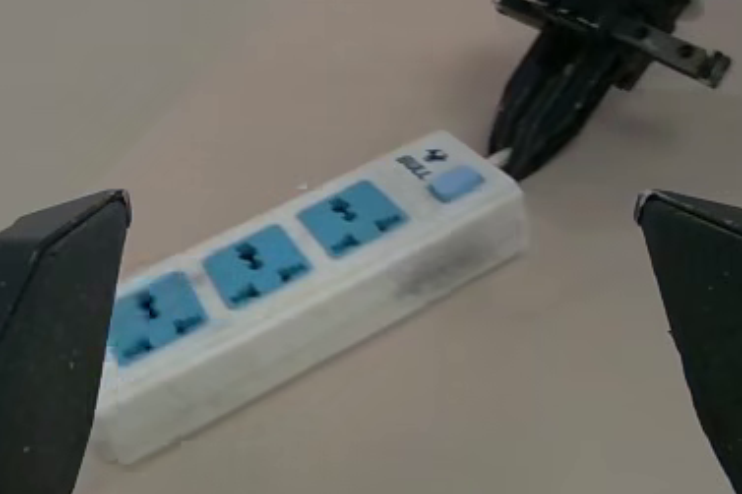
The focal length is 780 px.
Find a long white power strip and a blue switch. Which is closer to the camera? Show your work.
Long white power strip: pixel (288, 290), depth ≈ 26.9 cm
Blue switch: pixel (457, 182), depth ≈ 30.0 cm
Comparison: 26.9 < 30.0
Answer: long white power strip
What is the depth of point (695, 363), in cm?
9.0
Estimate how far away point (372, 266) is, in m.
0.276
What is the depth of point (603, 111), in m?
0.369
